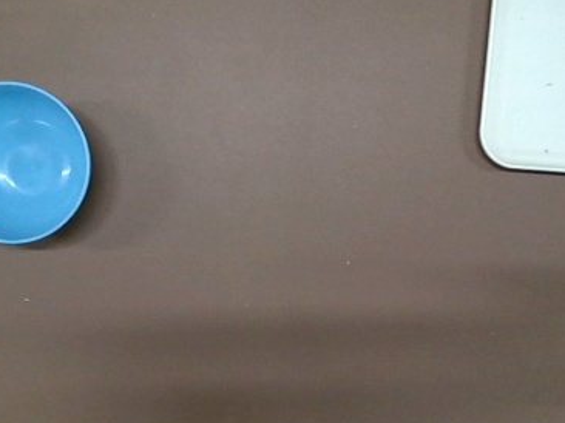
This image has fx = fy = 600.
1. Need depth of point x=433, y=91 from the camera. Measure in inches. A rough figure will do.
22 inches
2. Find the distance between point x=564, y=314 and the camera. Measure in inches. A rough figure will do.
22 inches
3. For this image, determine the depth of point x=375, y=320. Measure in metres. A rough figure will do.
0.56 metres
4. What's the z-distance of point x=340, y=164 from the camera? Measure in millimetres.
557 millimetres
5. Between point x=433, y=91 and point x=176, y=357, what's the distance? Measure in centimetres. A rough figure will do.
34 centimetres
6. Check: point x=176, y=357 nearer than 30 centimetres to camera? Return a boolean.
false
